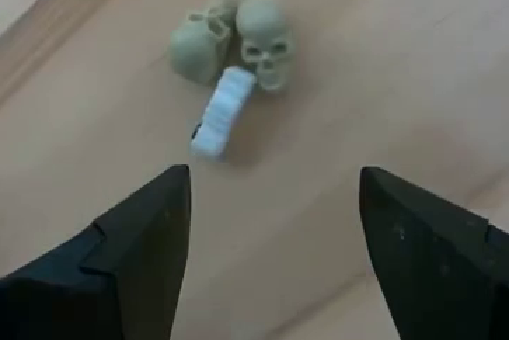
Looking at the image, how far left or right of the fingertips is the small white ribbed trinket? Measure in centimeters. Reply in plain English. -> My estimate is 1.4 cm to the left.
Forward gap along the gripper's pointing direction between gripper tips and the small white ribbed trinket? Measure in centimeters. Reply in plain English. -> Around 5.6 cm to go.
